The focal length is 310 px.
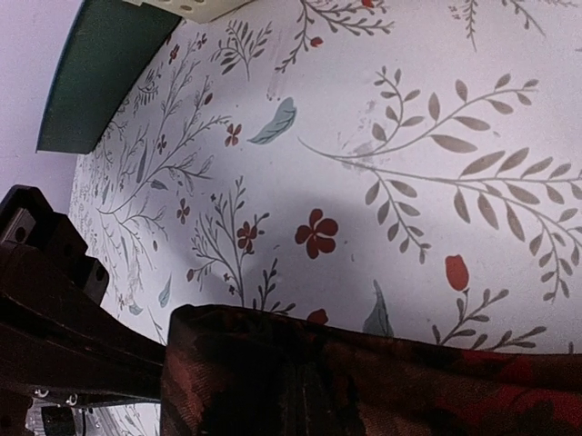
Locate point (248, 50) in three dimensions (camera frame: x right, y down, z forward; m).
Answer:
(-0.023, -0.085, 0.142)

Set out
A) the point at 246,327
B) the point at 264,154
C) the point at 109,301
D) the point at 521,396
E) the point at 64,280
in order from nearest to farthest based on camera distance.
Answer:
1. the point at 521,396
2. the point at 64,280
3. the point at 246,327
4. the point at 264,154
5. the point at 109,301

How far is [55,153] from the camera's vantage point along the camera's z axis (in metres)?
0.474

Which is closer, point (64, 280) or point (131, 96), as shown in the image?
point (64, 280)

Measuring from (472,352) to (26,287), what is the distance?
0.130 metres

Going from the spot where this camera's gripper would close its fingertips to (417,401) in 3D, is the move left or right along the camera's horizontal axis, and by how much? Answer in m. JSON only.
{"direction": "right", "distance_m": 0.033}

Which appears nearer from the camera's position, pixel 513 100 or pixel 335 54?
pixel 513 100

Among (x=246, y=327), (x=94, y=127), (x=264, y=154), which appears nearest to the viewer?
(x=246, y=327)

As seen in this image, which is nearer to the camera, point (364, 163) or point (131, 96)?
point (364, 163)

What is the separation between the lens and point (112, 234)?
0.857 ft

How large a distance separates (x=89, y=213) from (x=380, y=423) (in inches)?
15.69

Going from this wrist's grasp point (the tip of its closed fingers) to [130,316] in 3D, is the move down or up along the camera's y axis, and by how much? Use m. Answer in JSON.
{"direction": "down", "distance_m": 0.028}

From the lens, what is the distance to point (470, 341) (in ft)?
0.222

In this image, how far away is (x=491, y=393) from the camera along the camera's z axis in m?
0.057

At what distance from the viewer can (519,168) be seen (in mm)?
63

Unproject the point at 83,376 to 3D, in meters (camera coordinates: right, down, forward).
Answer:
(-0.060, 0.046, 0.067)

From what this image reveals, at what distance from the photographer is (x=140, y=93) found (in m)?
0.251

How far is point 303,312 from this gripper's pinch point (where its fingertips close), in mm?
22

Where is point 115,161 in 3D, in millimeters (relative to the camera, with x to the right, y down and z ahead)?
(-177, -55, 274)

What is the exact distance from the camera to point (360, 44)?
0.098m

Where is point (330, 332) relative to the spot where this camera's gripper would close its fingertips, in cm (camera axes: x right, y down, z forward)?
(1.1, -1.4, 0.3)

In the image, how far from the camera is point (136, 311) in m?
0.207

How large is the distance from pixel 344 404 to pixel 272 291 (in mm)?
50

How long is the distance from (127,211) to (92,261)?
0.114 metres

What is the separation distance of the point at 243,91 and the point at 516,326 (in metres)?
0.143

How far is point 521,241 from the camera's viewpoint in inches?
2.45

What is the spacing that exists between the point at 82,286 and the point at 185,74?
0.148 meters
